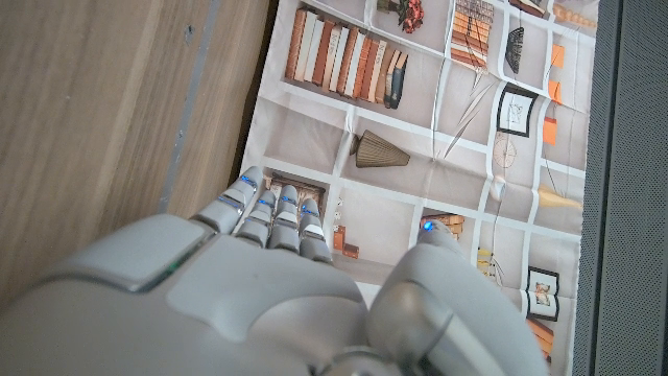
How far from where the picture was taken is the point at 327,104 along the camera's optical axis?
18.82 inches

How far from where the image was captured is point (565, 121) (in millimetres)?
599

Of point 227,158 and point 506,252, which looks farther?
point 506,252

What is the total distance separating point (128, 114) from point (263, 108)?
0.303m

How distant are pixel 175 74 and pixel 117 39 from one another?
0.066 metres

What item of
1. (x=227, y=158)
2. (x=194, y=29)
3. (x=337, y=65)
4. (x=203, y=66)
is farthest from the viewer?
(x=337, y=65)

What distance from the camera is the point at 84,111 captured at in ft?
0.411

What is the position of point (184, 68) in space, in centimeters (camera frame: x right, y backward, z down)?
(-13.3, -21.2, -10.6)

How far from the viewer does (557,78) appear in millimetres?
603

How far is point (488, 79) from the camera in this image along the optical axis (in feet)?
1.821

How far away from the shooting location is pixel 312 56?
47.6 centimetres

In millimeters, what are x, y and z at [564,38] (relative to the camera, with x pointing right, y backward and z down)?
(625, -615, -382)

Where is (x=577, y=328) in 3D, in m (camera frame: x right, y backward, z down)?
(1.133, -1.055, 0.569)

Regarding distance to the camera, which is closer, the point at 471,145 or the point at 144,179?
the point at 144,179

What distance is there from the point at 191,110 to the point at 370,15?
0.446 metres

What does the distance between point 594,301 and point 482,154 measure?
106.9 cm

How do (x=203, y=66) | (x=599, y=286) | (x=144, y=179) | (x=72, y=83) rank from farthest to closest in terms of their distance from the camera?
(x=599, y=286) > (x=203, y=66) > (x=144, y=179) > (x=72, y=83)

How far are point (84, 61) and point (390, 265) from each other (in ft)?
1.625

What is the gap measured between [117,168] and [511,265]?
2.378 ft

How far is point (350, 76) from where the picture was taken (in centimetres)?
49.5

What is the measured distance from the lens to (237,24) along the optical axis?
1.038 feet

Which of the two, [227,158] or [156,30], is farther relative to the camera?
[227,158]

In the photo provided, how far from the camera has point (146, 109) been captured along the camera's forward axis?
0.572ft
